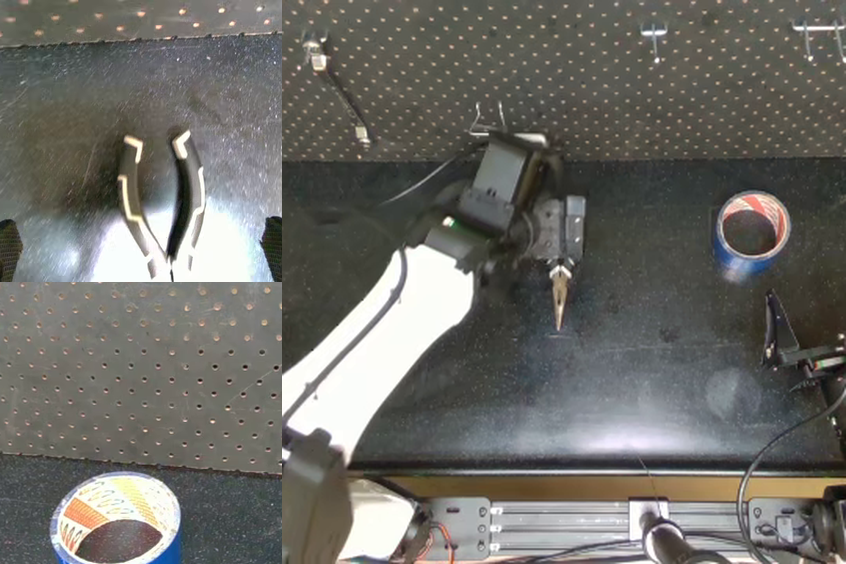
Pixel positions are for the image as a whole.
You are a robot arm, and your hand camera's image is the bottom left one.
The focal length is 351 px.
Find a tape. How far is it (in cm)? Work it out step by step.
Position in the image: (153, 559)
Edges: (50, 536), (181, 536)
Span in the image = 181 - 50 = 131 px
Actual span ≈ 8.4 cm
Depth = focal length × actual span / span in the image = 351 × 8.4 / 131 = 22.5 cm
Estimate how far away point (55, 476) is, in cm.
35.6
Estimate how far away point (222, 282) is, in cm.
28.2
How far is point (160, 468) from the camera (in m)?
0.354
